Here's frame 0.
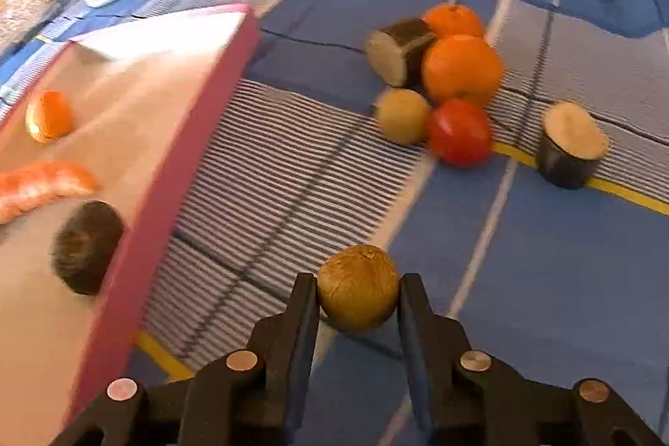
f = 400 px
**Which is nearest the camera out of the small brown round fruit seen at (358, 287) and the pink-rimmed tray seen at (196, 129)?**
the small brown round fruit

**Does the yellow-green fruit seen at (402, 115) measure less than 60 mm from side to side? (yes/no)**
yes

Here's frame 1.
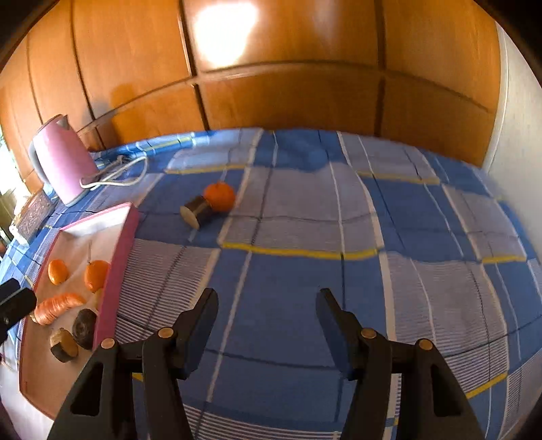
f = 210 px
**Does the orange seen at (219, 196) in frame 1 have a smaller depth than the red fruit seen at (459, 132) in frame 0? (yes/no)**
no

